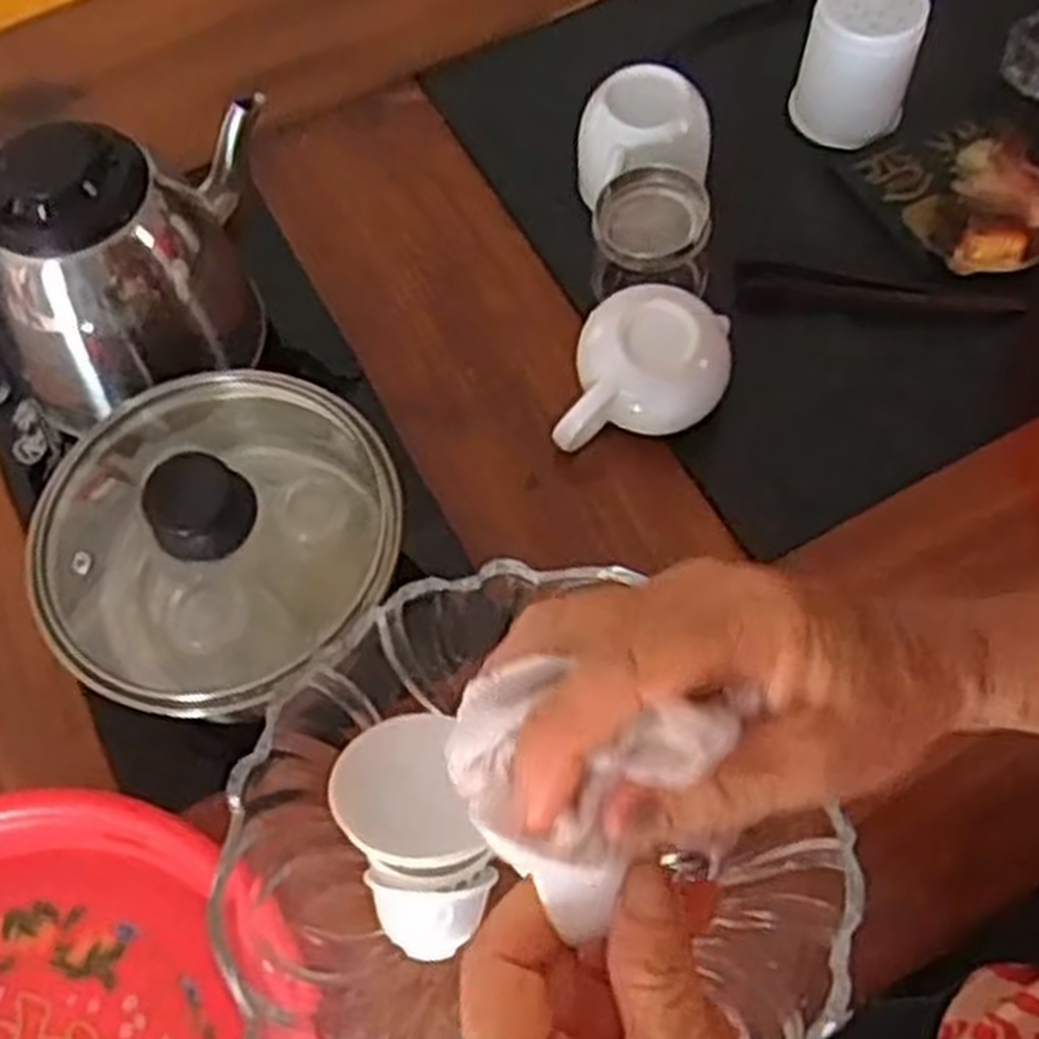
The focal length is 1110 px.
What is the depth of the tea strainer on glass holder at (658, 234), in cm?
60.7
